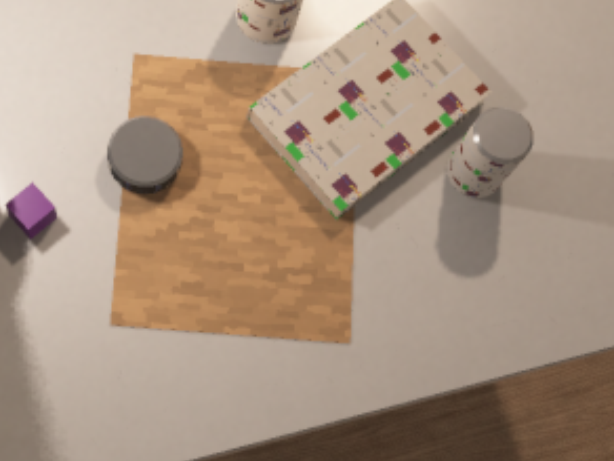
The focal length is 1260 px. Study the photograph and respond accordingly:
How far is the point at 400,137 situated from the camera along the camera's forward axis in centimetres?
145.3

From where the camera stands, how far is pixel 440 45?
4.903 ft

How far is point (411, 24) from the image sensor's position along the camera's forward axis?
1.498 meters

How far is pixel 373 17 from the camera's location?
1493mm

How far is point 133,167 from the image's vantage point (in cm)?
139.4

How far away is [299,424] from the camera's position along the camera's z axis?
1373 mm

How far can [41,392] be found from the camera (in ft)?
4.402

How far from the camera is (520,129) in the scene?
137.8 cm

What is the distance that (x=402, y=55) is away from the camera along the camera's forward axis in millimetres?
1484
